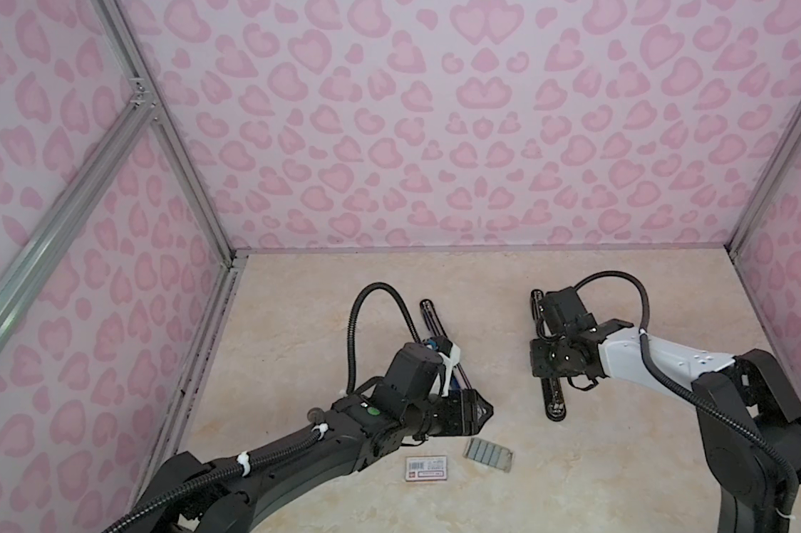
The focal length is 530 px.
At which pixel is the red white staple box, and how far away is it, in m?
(417, 468), 0.888 m
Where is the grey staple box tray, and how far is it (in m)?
(489, 453), 0.918 m
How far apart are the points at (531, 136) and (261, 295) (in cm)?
66.0
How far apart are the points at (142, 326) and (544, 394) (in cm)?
74.0
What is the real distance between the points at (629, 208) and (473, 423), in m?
0.676
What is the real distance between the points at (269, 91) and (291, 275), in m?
0.394
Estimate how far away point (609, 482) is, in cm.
89.0
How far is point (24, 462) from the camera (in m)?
0.707
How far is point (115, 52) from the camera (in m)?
0.865
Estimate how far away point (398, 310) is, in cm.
78.2
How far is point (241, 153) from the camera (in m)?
1.058
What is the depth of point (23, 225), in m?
0.700
